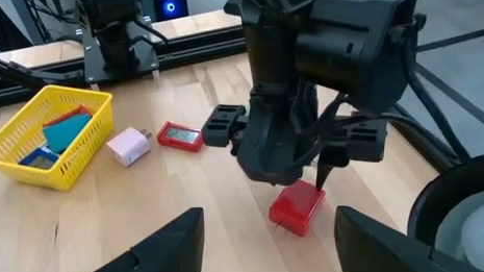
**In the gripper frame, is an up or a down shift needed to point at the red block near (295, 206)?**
down

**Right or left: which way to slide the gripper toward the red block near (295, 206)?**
right

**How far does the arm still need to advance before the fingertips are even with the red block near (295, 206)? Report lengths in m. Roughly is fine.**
0.25

